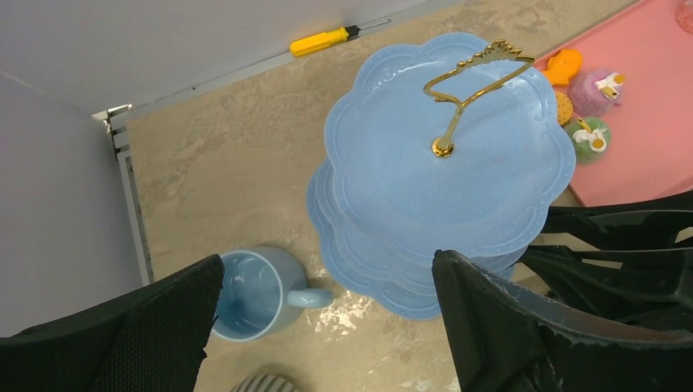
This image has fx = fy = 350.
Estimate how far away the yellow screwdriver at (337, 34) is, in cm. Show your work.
Actual size ≈ 14.6 cm
Edges: (290, 51), (387, 18)
Size in the image = √((387 - 290)² + (51 - 18)²) = 102 px
Depth = focal length · actual size / size in the image = 350 · 14.6 / 102 = 50.1 cm
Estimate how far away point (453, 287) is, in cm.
13.3
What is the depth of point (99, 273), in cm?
43.7
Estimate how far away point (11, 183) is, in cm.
36.8
